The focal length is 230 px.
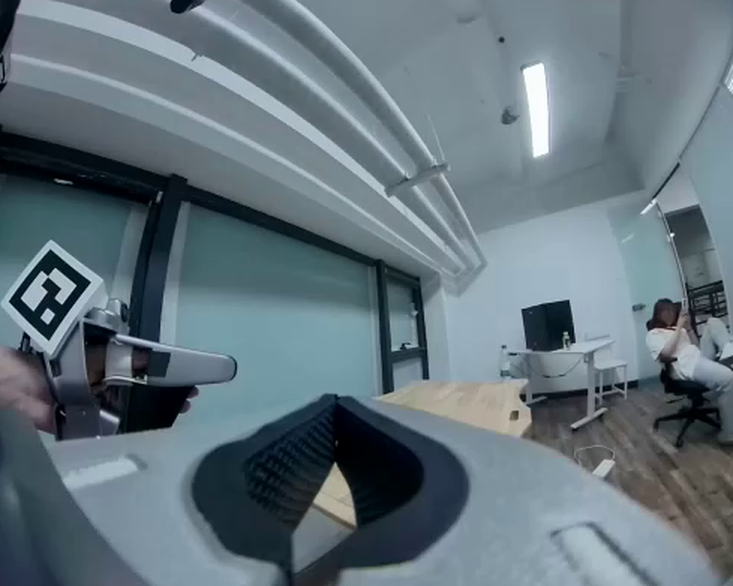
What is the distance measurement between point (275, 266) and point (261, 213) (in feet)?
1.063

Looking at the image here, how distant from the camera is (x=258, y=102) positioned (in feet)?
2.401

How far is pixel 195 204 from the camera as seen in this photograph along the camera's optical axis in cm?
90.3

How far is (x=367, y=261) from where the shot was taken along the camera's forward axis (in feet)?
6.863

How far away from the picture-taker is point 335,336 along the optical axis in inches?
64.21

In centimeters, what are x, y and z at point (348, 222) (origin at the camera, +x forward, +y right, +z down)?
(141.5, -11.0, -45.3)

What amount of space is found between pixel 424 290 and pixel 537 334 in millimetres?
1442

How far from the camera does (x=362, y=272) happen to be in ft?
6.751

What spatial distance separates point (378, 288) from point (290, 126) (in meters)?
1.530

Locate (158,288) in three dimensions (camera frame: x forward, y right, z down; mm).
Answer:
(661, -799, -12)

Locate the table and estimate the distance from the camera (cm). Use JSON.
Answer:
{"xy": [463, 403], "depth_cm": 102.6}

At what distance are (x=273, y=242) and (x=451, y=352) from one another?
2.360m

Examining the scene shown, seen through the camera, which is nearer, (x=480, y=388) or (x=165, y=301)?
(x=165, y=301)

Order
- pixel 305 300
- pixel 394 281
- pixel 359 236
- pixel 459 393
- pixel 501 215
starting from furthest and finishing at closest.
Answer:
1. pixel 501 215
2. pixel 394 281
3. pixel 359 236
4. pixel 305 300
5. pixel 459 393

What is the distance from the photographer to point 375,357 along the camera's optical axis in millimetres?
2019

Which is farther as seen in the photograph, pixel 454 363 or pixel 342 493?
pixel 454 363

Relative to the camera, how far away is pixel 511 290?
320.6cm

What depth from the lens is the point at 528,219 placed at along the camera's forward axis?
3172 millimetres
